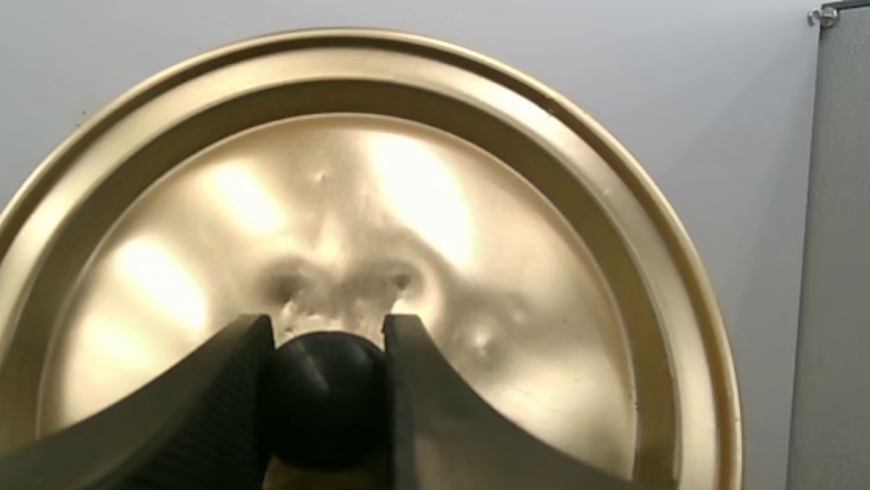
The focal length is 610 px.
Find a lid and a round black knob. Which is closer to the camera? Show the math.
Lid: pixel (323, 180), depth: about 15.3 cm
Round black knob: pixel (323, 392), depth: about 11.2 cm
Compare the depths: 11.2 < 15.3
Closer to the camera: round black knob
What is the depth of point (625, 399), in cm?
14.2
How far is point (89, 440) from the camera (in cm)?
7.2
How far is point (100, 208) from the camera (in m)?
0.147
